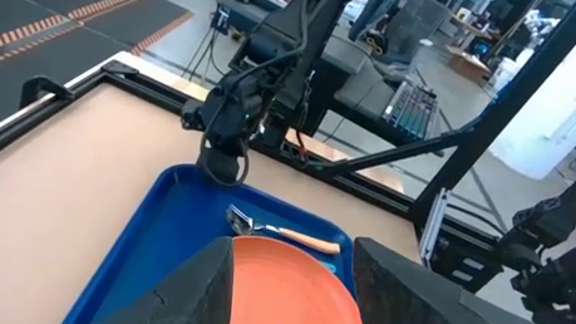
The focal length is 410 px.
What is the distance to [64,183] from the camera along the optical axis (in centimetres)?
58.5

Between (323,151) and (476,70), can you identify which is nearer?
(323,151)

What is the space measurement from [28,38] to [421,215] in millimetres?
2706

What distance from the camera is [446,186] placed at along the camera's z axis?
3.019ft

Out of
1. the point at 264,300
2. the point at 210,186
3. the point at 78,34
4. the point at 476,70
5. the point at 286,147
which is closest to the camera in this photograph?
the point at 264,300

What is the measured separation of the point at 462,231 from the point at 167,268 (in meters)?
0.751

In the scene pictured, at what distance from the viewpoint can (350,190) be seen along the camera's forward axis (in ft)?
3.080

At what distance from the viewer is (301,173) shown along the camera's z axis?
0.920 metres

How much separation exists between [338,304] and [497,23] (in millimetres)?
5436

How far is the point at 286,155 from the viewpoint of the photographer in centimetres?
92.7

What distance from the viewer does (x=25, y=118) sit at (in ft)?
2.121

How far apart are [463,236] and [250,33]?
73.3 cm

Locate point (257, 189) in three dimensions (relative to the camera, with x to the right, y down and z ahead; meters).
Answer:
(-0.057, 0.051, 0.756)

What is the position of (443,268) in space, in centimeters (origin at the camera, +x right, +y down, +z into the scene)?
(38.9, 26.8, 103.8)

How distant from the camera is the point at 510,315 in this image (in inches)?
2.62

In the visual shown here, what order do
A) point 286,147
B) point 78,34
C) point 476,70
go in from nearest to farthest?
1. point 286,147
2. point 78,34
3. point 476,70

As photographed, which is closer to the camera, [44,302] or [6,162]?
[44,302]

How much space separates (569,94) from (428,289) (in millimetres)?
4787

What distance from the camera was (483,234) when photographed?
101.5 centimetres

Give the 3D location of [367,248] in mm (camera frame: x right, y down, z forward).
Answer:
(19, 21, 98)

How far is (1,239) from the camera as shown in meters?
0.470

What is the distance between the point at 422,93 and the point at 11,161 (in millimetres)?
1393

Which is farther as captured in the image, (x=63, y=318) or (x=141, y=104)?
(x=141, y=104)
